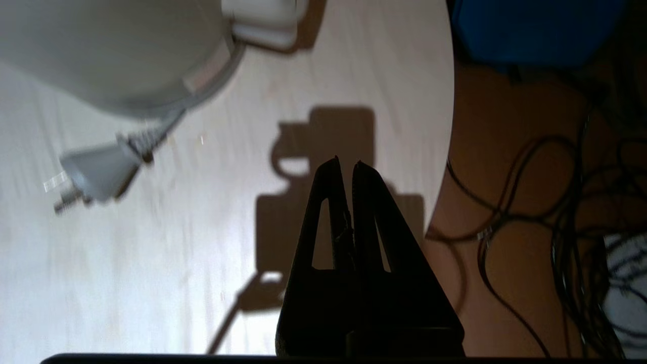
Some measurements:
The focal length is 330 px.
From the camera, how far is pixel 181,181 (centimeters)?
21.5 centimeters
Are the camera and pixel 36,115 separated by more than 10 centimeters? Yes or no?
Yes
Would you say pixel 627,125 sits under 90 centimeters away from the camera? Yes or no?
Yes
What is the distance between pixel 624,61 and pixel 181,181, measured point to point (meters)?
0.708 meters
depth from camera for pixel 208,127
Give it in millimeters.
216 millimeters
